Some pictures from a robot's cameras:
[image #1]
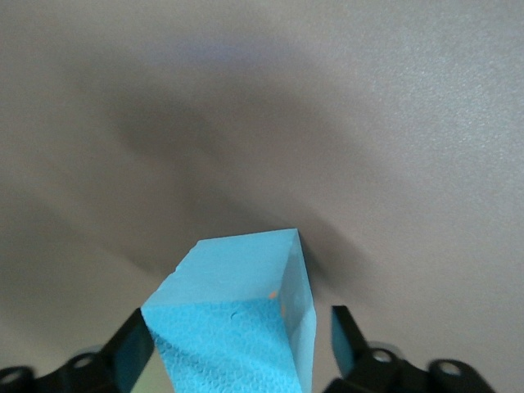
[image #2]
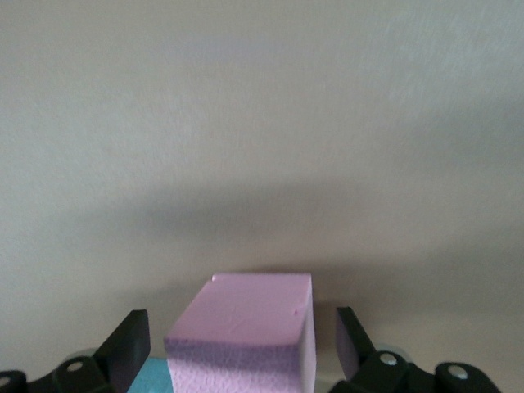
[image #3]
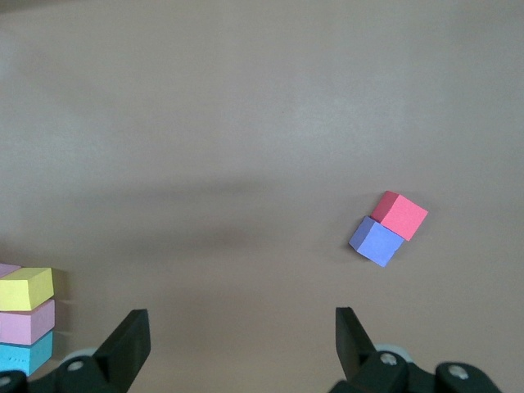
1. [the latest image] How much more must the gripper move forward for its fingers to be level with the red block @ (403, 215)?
14.6 in.
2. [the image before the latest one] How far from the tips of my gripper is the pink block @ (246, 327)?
1.0 in.
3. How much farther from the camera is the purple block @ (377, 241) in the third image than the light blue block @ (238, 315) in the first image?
16.8 in.
